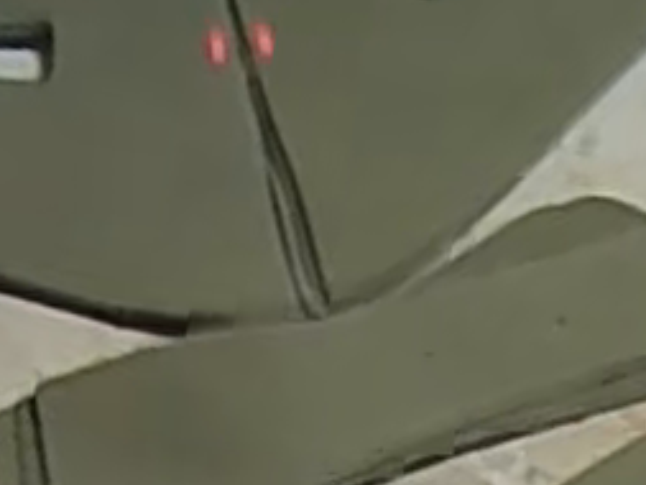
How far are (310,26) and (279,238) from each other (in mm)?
61

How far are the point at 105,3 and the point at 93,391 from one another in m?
0.109

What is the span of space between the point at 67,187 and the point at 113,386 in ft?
0.204

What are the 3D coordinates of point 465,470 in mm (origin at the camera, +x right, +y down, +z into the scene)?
(28, 45, 375)

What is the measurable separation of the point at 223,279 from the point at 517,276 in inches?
2.42

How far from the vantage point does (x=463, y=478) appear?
37.4cm

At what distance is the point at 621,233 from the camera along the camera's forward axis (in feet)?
1.304

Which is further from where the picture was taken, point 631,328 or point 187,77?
point 187,77

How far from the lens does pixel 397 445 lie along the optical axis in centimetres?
36.5

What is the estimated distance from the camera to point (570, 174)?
416mm

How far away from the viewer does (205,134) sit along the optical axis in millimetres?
422

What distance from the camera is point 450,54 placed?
436 mm

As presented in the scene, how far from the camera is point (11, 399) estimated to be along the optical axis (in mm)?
394

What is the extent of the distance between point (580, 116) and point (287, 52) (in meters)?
0.068

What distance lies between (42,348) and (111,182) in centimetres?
4.1

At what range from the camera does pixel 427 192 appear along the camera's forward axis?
412mm

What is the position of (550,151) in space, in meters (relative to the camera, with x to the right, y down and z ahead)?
(0.050, -0.020, 0.419)

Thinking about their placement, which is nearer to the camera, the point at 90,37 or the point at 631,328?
the point at 631,328

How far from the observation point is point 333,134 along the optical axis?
1.383 ft

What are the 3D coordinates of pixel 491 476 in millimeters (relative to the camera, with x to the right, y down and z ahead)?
(33, 45, 372)
